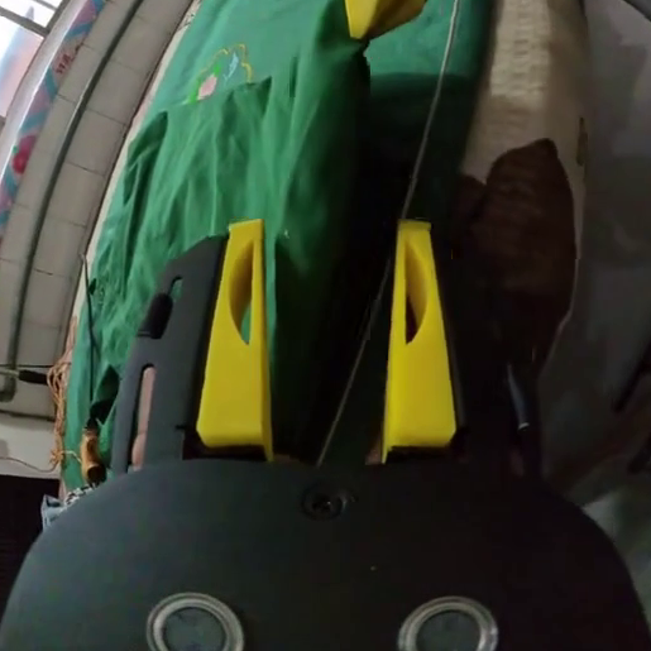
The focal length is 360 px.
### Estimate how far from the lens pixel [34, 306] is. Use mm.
1223 mm

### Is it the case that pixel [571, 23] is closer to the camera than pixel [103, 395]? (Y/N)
Y

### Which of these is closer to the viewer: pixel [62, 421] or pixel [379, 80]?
pixel [379, 80]

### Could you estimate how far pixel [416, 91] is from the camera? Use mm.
203 mm

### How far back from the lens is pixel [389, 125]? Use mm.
214 mm

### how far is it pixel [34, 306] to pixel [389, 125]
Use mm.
1624 mm

